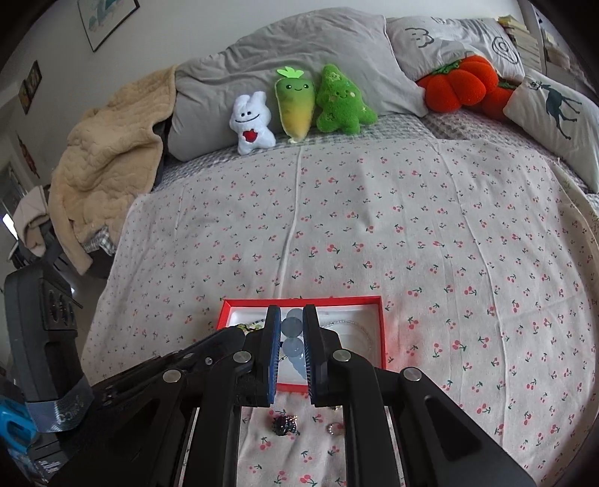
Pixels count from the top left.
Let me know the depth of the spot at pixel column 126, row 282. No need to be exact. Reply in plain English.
The spot at pixel column 126, row 282 is at a depth of 0.48 meters.
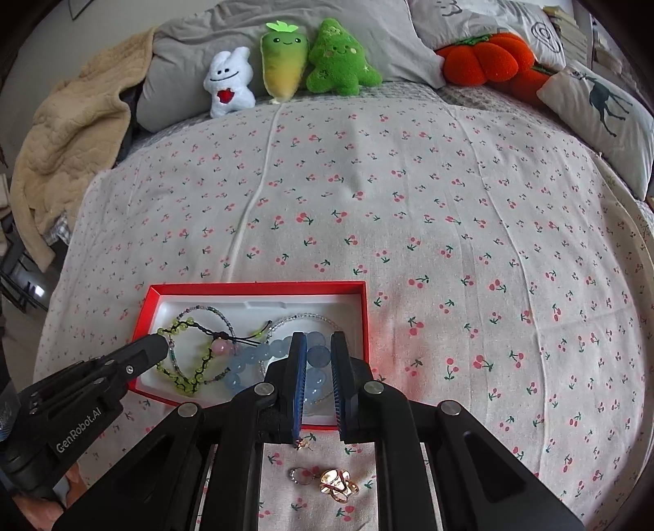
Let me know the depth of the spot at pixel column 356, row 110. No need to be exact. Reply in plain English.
The spot at pixel column 356, row 110 is at a depth of 0.33 meters.
